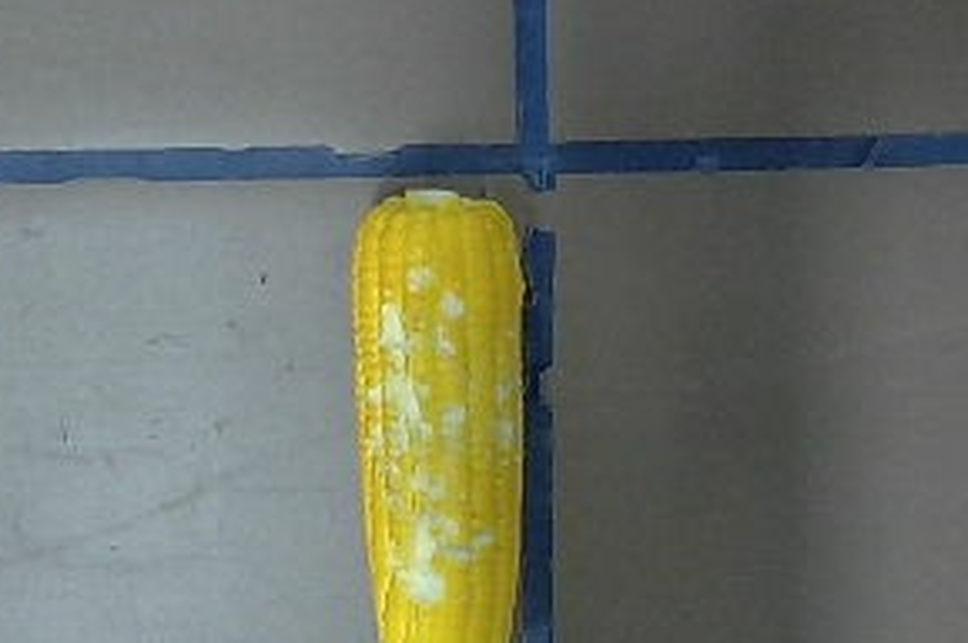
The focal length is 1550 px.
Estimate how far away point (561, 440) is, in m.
0.492
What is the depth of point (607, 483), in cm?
49.5
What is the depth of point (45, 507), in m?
0.497
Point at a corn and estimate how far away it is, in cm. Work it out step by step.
Location: (433, 279)
Opposite edges: (363, 483), (520, 483)
Size in the image = 520 − 363 = 157 px
Real size ≈ 4.6 cm
Distance = focal length × real size / size in the image = 1550 × 4.6 / 157 = 45.4 cm
